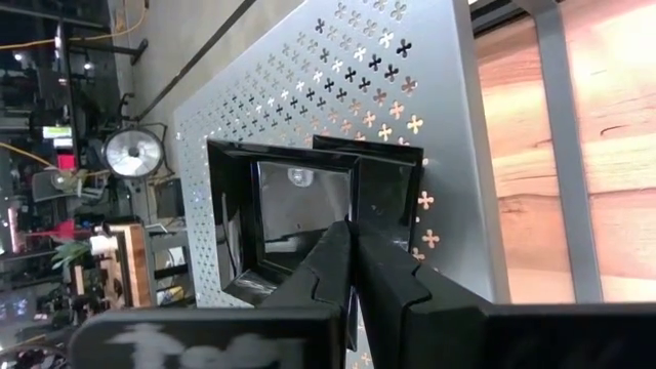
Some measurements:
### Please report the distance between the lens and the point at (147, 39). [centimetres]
367.0

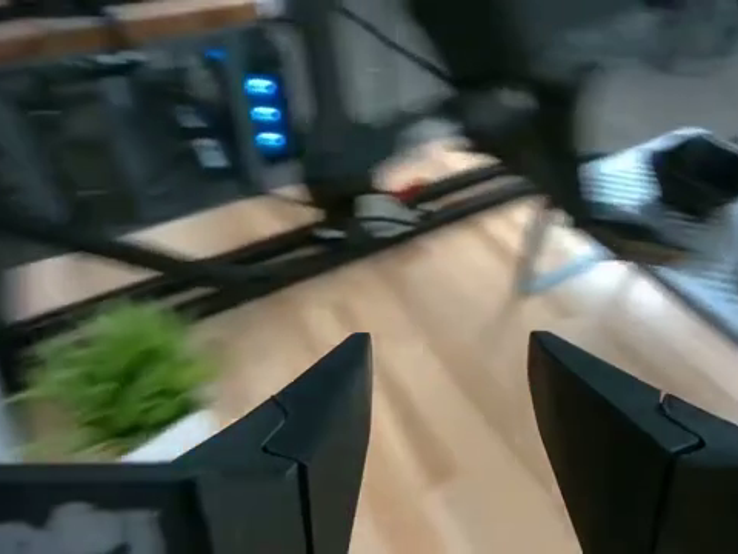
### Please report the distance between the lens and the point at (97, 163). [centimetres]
214.6

